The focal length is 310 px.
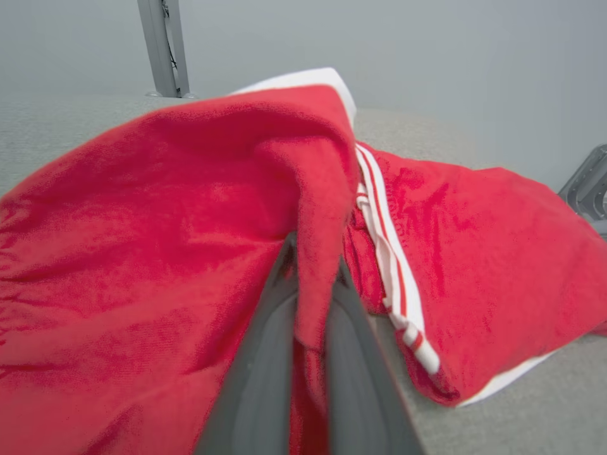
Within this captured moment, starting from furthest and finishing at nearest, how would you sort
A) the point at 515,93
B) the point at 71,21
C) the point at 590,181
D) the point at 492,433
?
the point at 590,181 > the point at 515,93 > the point at 71,21 > the point at 492,433

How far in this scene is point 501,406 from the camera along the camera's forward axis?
0.135 meters

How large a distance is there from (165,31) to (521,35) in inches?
25.76

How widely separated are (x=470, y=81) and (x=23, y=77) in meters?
0.858

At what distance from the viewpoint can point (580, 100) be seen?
650 mm

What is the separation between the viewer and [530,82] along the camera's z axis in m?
0.621

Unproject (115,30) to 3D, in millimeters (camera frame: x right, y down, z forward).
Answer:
(-321, -338, 523)

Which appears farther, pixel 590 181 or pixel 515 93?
pixel 590 181

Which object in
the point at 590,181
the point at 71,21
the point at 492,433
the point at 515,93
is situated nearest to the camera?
the point at 492,433

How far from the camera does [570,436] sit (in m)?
0.127

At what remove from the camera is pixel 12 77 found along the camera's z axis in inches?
21.91

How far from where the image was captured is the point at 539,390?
0.460 ft

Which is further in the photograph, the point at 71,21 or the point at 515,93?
the point at 515,93

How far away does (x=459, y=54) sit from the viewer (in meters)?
0.578

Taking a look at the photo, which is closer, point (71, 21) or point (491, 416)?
point (491, 416)

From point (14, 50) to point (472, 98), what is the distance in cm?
87.3

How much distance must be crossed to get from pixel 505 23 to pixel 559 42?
0.132m

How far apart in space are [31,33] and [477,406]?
2.545ft

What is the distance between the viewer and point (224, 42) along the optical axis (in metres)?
0.551

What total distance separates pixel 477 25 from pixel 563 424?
652mm

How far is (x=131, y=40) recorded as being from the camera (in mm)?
537

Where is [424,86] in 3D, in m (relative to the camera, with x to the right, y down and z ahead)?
(0.247, -0.289, 0.618)

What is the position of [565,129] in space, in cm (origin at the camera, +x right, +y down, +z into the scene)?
(62.8, -23.4, 70.1)
